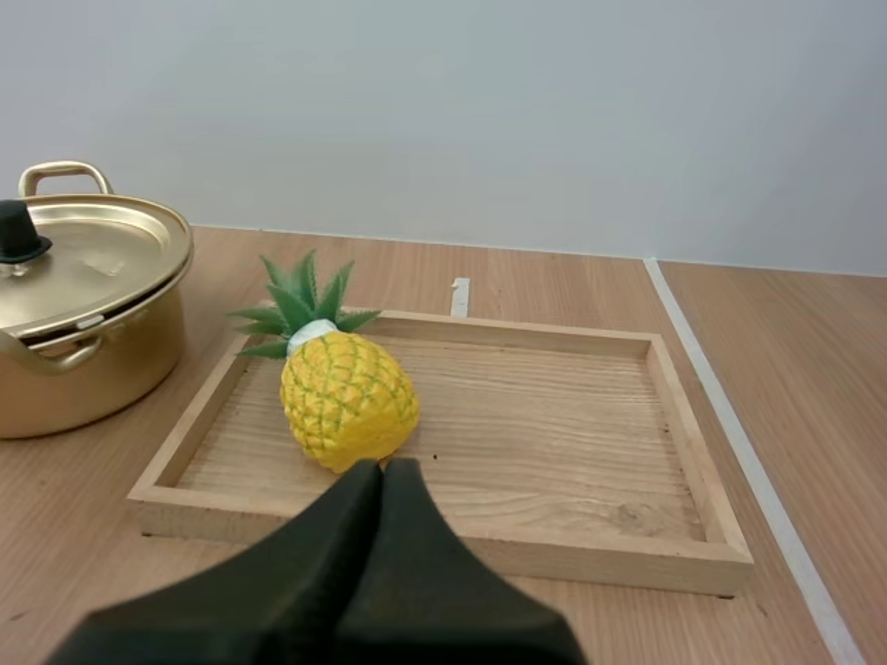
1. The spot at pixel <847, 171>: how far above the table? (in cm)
8.8 centimeters.
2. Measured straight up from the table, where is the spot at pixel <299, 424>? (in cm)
4.4 centimeters.
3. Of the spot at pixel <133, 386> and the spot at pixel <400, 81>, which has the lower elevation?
The spot at pixel <133, 386>.
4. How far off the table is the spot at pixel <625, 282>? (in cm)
0.0 centimeters.
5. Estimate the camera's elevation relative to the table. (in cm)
21.9 centimeters.
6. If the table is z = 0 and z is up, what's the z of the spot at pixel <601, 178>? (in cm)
6.9 centimeters.
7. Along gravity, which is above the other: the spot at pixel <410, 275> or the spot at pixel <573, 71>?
The spot at pixel <573, 71>.
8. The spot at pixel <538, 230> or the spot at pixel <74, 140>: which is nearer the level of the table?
The spot at pixel <538, 230>.
